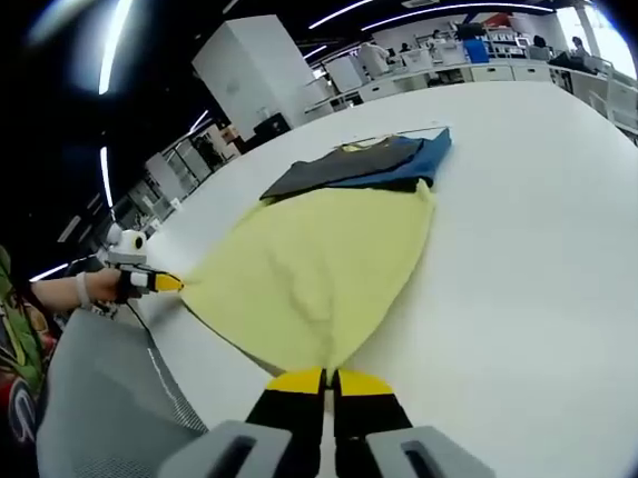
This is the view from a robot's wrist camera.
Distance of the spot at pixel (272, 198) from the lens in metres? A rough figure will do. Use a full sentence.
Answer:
The z-distance from the camera to the spot at pixel (272, 198) is 0.43 m.
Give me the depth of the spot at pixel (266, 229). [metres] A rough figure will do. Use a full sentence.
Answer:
The image puts the spot at pixel (266, 229) at a depth of 0.32 m.
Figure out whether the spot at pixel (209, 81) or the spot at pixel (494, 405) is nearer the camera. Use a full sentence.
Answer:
Of the spot at pixel (494, 405) and the spot at pixel (209, 81), nearest the camera position is the spot at pixel (494, 405).
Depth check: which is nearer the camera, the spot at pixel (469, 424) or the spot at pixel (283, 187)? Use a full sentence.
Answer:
Of the two, the spot at pixel (469, 424) and the spot at pixel (283, 187), the one nearest the camera is the spot at pixel (469, 424).
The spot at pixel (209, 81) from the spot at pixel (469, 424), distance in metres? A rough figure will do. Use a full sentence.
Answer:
distance from the spot at pixel (209, 81) to the spot at pixel (469, 424) is roughly 3.95 m
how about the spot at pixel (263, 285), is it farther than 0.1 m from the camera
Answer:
yes
